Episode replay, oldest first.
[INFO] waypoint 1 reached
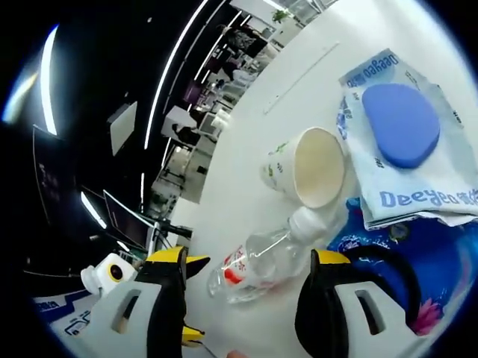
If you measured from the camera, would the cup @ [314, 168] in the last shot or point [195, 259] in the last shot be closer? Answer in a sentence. The nearer one is the cup @ [314, 168] in the last shot.
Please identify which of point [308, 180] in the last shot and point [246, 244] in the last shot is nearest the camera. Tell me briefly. Looks like point [308, 180] in the last shot.
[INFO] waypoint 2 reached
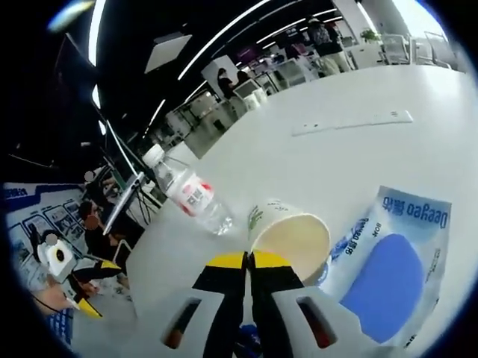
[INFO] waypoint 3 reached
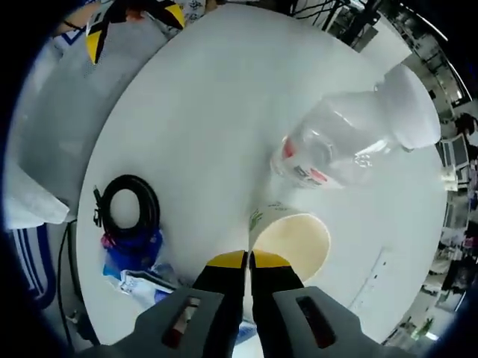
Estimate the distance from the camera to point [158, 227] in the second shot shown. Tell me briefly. Looks like 437 millimetres.
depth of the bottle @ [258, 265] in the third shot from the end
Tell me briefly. 130 millimetres.
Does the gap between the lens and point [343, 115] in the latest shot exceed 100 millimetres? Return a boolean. False
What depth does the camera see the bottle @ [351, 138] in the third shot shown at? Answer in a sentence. Its depth is about 61 millimetres.
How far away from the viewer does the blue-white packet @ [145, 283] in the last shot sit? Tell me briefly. Maybe 134 millimetres.
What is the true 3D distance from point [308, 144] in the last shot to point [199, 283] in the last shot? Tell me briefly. ~100 millimetres
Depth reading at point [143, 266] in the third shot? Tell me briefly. About 133 millimetres from the camera.
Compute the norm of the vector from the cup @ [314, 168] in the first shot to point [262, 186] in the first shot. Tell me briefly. Roughly 150 millimetres in a straight line.
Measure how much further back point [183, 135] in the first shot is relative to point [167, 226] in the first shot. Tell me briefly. by 2811 millimetres
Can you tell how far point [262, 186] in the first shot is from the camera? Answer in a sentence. I'd say 273 millimetres.
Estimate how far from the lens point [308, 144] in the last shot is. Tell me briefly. Maybe 89 millimetres.
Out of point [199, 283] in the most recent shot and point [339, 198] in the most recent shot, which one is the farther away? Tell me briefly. Farther: point [339, 198] in the most recent shot
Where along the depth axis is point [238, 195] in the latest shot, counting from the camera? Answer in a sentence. Point [238, 195] in the latest shot sits about 191 millimetres away.
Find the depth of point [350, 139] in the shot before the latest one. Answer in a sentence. Point [350, 139] in the shot before the latest one sits about 239 millimetres away.
